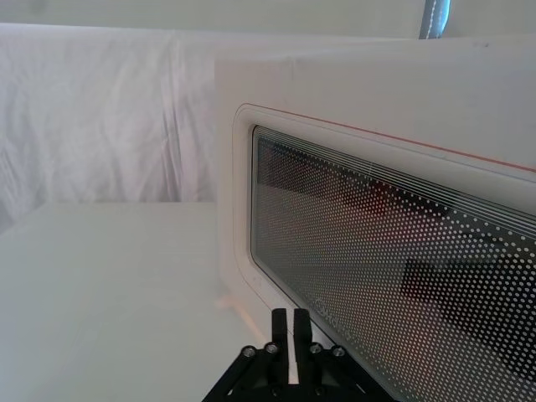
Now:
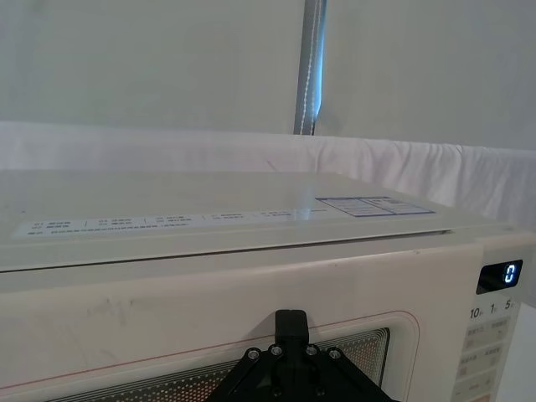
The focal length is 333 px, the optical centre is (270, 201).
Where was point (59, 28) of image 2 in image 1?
out of view
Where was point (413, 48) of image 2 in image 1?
out of view
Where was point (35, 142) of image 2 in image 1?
[233, 45]
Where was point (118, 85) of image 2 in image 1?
[270, 11]
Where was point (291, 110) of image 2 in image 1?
[417, 27]
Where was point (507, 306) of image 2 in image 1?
out of view
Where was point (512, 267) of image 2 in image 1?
out of view
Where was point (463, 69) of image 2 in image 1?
out of view
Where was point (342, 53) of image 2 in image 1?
out of view
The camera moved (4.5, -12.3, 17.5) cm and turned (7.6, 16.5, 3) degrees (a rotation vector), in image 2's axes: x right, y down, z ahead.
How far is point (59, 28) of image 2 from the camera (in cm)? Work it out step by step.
In image 1: out of view, so can't triangulate
Estimated depth ≈ 61.7 cm
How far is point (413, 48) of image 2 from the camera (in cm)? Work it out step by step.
In image 1: out of view, so can't triangulate
Estimated depth ≈ 88.2 cm
